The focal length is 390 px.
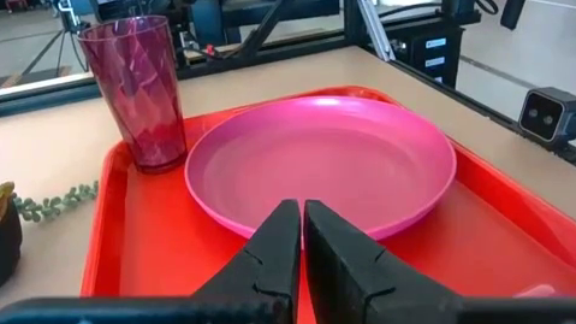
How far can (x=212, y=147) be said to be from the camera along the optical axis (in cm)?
42.4

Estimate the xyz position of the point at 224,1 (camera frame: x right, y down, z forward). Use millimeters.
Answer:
(-166, -416, 989)

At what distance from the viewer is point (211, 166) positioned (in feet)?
1.34

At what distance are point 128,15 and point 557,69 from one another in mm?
3010

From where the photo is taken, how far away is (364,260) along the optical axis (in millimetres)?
71

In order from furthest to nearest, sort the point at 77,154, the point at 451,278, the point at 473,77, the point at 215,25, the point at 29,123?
the point at 473,77 > the point at 215,25 > the point at 29,123 > the point at 77,154 > the point at 451,278

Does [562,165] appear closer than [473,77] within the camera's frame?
Yes

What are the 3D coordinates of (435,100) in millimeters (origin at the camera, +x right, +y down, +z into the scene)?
(203, -85, 545)

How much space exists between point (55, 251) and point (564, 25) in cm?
409.4

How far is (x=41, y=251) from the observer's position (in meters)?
0.35

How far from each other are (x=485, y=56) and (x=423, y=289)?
3.38 m

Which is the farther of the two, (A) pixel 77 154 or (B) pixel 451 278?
(A) pixel 77 154

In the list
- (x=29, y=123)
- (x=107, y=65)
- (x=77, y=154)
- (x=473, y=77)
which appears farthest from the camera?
(x=473, y=77)

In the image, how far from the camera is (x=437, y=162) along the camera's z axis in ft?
1.23

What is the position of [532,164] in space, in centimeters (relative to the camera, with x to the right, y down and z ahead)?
(24.9, 0.2, 40.9)

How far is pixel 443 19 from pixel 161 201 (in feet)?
2.32

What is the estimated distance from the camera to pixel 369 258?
0.237 ft

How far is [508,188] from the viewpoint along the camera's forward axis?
33.2cm

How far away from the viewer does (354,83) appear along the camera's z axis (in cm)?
62.0

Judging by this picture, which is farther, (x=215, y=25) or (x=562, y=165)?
(x=215, y=25)

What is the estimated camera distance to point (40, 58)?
161.39 inches

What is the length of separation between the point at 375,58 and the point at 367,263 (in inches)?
26.97

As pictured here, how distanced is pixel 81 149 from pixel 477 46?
332.9 cm
